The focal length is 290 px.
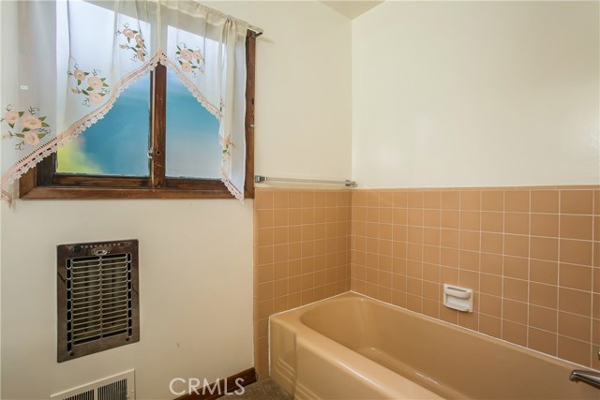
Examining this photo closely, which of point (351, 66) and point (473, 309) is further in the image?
point (351, 66)

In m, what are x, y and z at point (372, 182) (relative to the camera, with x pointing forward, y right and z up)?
(2.11, 0.54, 0.13)

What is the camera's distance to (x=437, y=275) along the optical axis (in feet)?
5.73

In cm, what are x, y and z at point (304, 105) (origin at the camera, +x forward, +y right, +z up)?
(197, 3, 65)

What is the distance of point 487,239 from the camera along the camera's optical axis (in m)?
1.54

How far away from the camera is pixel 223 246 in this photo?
1.62 metres

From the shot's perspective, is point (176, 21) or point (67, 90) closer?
point (67, 90)

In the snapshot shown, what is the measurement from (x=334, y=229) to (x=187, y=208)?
42.4 inches

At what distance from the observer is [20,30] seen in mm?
1063

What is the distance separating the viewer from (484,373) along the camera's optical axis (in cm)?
150

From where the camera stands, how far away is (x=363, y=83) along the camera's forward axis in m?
2.17

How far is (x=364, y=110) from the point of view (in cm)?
216

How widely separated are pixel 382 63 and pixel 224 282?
182 centimetres

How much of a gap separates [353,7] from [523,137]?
1.47 meters

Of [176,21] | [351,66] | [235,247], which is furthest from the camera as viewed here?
[351,66]

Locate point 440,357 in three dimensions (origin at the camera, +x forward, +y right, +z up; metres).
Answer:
(1.66, 0.82, -0.92)

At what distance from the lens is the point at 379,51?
6.76 feet

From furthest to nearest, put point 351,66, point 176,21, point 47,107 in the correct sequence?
point 351,66
point 176,21
point 47,107

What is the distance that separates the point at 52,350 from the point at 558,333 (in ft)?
7.31

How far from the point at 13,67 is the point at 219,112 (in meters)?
0.78

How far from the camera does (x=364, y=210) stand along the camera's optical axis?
2.16 m

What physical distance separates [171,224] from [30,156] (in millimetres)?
595
